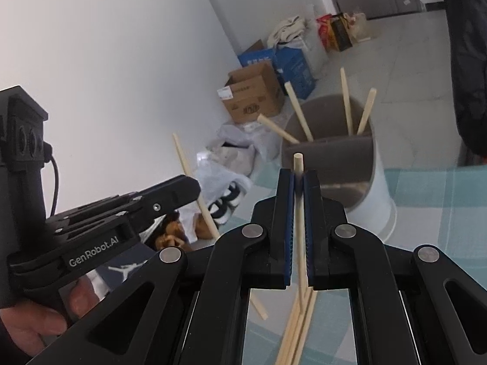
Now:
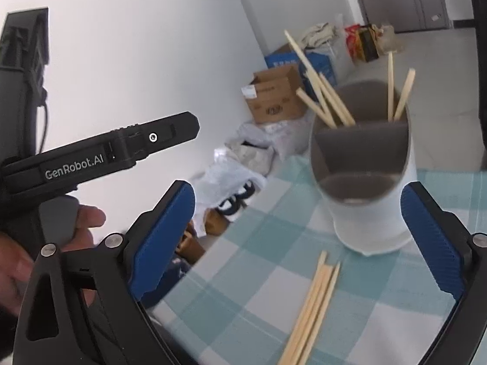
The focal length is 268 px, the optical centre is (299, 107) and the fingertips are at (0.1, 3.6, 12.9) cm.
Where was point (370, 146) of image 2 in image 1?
[336, 159]
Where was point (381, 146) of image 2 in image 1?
[348, 158]
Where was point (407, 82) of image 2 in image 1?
[369, 96]
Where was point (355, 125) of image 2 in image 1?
[320, 141]
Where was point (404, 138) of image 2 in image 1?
[370, 149]
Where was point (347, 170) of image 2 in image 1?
[317, 182]
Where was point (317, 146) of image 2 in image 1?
[287, 160]
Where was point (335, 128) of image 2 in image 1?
[301, 144]
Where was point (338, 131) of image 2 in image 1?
[305, 146]
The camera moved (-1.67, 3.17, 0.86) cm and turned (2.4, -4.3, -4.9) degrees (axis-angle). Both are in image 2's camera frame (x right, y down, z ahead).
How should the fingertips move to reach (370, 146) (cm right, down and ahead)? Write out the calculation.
Same point in image 1: (336, 159)
Lens distortion: small
Corrected for the turn = (336, 159) rotated by (-2.4, 4.3, 4.9) degrees = (352, 175)
Shift in y = 175 - 146 = 29 px
Pixels from centre = 175 - 107 = 68 px
Depth = (focal length · move down - pixels from centre · move ahead) / shift = (268 · 3.17 - 68 · 0.86) / 29 = (849.56 - 58.48) / 29 = 791.08 / 29 = 27.3 cm
Right of the camera ≈ 7.4 cm
Down from the camera ≈ 4.2 cm
Offset = (right, down, depth) - fingertips = (7.4, 4.2, 27.3) - (0.1, 3.6, 12.9) = (7.3, 0.6, 14.4) cm
Would closing now pinch that exact spot? no
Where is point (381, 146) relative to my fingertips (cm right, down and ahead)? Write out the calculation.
Same point in image 1: (348, 158)
Lens distortion: small
Corrected for the turn = (348, 158) rotated by (-2.4, 4.3, 4.9) degrees = (364, 176)
Shift in y = 176 - 146 = 30 px
Pixels from centre = 176 - 107 = 69 px
Depth = (focal length · move down - pixels from centre · move ahead) / shift = (268 · 3.17 - 69 · 0.86) / 30 = (849.56 - 59.34) / 30 = 790.22 / 30 = 26.3 cm
Right of the camera ≈ 8.4 cm
Down from the camera ≈ 4.0 cm
Offset = (right, down, depth) - fingertips = (8.4, 4.0, 26.3) - (0.1, 3.6, 12.9) = (8.3, 0.4, 13.4) cm
Would closing now pinch that exact spot? no
